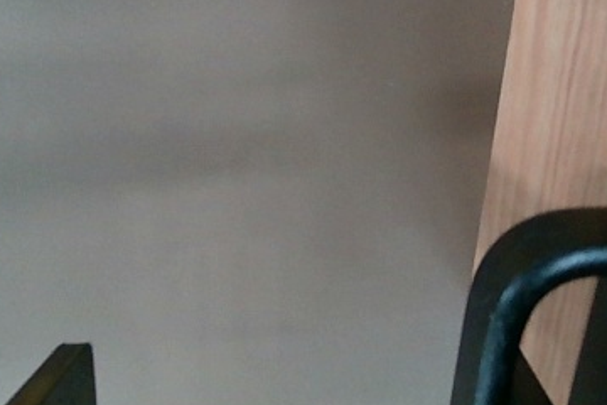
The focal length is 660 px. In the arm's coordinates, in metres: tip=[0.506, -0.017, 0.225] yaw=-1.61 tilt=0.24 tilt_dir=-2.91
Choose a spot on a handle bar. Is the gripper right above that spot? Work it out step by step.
Handle bar: pixel (526, 287)
Going straight down, the gripper lands at: (279, 52)
Offset right in the image ≈ 0.049 m
Offset up in the image ≈ 0.032 m (measured parallel to the ground, though from here the point appears below the landing spot)
Image right, in the arm's axes = (cos(yaw), sin(yaw)) = (cos(-1.61), sin(-1.61)) = (-0.039, -0.999)
Image up, in the arm's axes = (-sin(yaw), cos(yaw)) = (0.999, -0.039)
Move = offset right * image right + offset up * image up = 0.049 * (-0.039, -0.999) + 0.032 * (0.999, -0.039) = (0.030, -0.050) m
Goal = tip + move = (0.506, -0.017) + (0.030, -0.050) = (0.536, -0.067) m
Distance to move = sqrt(0.030^2 + (-0.050)^2) = 0.058 m
Lined up (within 0.02 m)? 0.058 >= 0.02, so no
